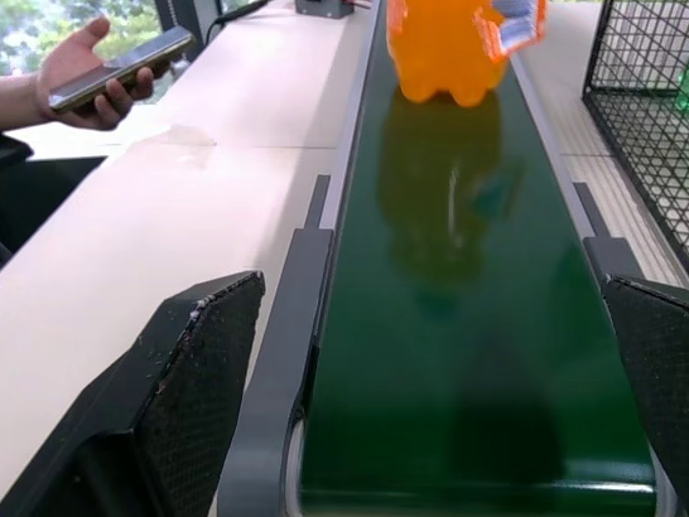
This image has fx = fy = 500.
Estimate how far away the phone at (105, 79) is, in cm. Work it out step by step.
Real size: about 16.7 cm
Endpoints: (50, 108), (192, 34)
Size in the image = sqrt((192 - 50)^2 + (108 - 34)^2) = 160 px
Distance from the camera = focal length * real size / size in the image = 500 * 16.7 / 160 = 52.2 cm
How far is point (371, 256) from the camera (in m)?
0.16
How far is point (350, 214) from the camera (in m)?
0.18
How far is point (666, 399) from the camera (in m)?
0.08
